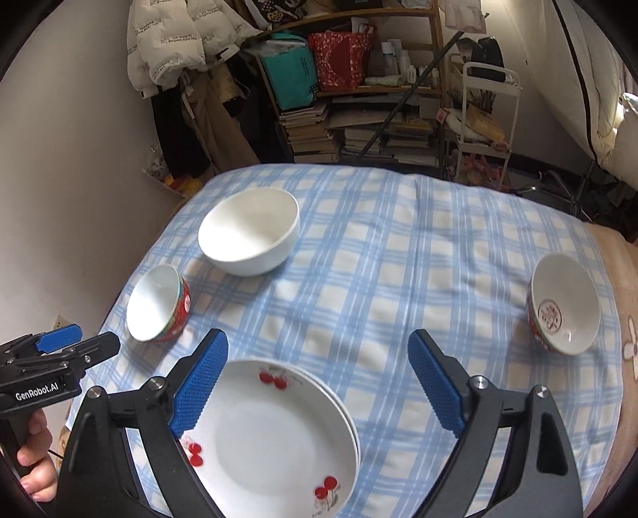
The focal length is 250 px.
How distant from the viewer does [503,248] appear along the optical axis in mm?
254

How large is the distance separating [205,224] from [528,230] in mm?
464

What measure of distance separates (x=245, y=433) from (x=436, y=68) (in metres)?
1.07

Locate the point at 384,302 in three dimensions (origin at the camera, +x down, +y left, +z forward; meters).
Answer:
(0.041, -0.071, 0.256)

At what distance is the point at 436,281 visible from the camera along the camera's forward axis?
0.838 ft

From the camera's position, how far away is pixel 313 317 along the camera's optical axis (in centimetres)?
25.6

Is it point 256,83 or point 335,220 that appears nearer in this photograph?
point 335,220

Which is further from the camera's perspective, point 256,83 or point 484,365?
point 256,83

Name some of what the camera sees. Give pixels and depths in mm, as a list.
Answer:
- red-banded bowl (159, 305): 307 mm
- checked cloth (398, 279): 271 mm

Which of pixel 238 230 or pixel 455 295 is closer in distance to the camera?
pixel 455 295

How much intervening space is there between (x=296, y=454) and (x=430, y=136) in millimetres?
1077

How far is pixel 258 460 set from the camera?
0.601 feet

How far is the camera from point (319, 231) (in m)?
0.34

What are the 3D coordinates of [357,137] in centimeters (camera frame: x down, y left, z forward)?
(-52.2, -16.4, 91.1)

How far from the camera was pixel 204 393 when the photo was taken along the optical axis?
0.08m

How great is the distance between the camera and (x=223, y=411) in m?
0.21

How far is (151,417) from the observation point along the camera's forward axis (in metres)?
0.05

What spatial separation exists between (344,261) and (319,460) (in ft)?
0.73
